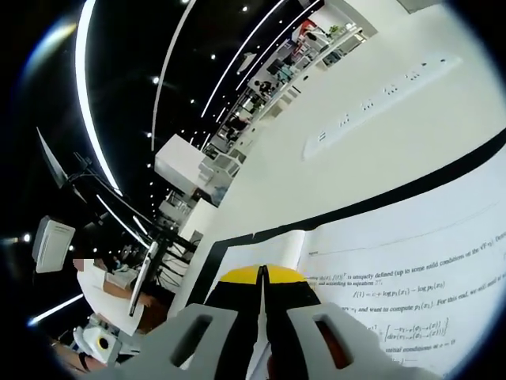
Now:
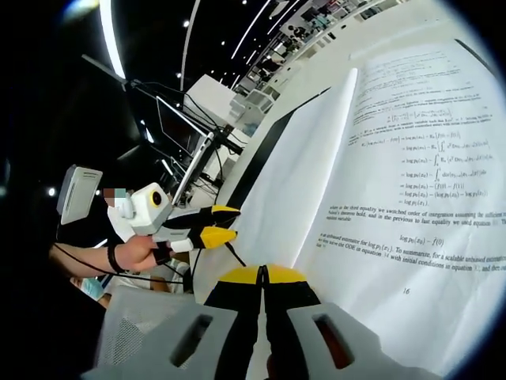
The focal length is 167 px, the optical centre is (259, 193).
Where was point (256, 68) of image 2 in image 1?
[225, 126]
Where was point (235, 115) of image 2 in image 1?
[204, 178]
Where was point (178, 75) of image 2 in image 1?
[148, 135]
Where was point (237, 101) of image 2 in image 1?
[205, 165]
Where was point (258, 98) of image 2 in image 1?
[226, 161]
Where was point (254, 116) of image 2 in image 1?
[222, 179]
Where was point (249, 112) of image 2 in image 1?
[217, 175]
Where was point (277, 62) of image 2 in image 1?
[244, 121]
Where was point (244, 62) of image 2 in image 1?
[214, 120]
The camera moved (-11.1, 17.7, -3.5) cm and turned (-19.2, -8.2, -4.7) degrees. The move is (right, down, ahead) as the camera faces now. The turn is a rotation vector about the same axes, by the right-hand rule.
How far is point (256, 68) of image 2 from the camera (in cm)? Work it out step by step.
In image 1: (225, 126)
Lens distortion: too large to triangulate
Depth by eye ≈ 410.2 cm
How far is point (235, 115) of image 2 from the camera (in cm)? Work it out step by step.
In image 1: (204, 178)
Lens distortion: too large to triangulate
Depth by eye ≈ 391.0 cm
